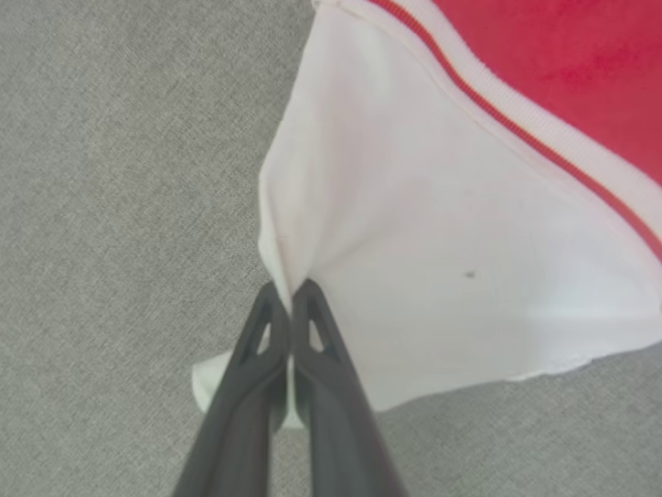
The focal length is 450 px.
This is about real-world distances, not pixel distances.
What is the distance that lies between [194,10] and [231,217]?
0.088 m

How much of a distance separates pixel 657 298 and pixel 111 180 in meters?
0.219

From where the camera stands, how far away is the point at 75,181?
0.201m

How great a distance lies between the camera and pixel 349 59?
0.154 meters

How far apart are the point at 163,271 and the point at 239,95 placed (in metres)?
0.082

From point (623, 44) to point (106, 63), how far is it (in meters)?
0.205

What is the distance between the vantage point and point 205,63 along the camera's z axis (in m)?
0.185

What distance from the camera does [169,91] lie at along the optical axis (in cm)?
18.9

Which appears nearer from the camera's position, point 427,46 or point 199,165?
point 427,46

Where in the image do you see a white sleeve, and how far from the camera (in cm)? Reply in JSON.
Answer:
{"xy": [452, 247], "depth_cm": 16.0}

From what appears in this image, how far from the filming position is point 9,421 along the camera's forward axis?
21.5 cm

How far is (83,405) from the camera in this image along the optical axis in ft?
0.671

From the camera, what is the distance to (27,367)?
0.690 ft

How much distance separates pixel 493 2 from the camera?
15.8 cm

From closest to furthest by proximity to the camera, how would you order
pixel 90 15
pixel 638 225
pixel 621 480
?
pixel 638 225, pixel 621 480, pixel 90 15

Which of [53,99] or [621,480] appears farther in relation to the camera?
[53,99]

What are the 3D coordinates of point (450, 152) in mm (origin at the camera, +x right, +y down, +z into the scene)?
(41, -34, 161)

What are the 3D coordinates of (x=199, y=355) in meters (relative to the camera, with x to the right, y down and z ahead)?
(-0.058, 0.047, 0.191)
